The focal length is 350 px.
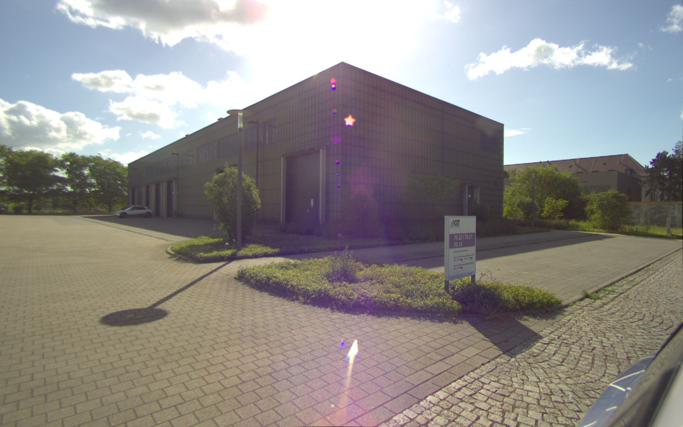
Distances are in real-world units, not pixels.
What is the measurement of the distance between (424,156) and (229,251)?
68.9 ft

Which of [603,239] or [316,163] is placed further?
[316,163]

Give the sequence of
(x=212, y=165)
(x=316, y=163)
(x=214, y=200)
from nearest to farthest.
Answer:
1. (x=214, y=200)
2. (x=316, y=163)
3. (x=212, y=165)

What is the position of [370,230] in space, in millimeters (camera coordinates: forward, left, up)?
(15920, -1512, -917)

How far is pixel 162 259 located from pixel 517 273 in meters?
9.02

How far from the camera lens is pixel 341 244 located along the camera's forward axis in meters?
12.6

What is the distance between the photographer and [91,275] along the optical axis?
23.8 ft

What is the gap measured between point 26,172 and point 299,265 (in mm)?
89998

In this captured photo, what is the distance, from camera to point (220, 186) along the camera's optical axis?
1382 centimetres

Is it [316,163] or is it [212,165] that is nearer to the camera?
[316,163]

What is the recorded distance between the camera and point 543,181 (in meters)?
40.5

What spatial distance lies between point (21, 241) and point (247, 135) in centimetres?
2036

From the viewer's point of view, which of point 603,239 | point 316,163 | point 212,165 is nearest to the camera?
point 603,239

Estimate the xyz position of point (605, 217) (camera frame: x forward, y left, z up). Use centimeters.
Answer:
(2649, -2019, -57)

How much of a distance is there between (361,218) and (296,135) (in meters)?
11.8

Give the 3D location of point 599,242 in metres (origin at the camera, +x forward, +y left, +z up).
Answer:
(16.62, -12.38, -1.52)

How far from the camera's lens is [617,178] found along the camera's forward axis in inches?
2860

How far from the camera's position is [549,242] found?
16331mm

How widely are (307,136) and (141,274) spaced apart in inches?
731

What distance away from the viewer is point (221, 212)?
13.4 metres

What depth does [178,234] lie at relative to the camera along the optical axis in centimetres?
1829

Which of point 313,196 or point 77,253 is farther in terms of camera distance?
point 313,196

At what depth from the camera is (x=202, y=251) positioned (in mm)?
10171
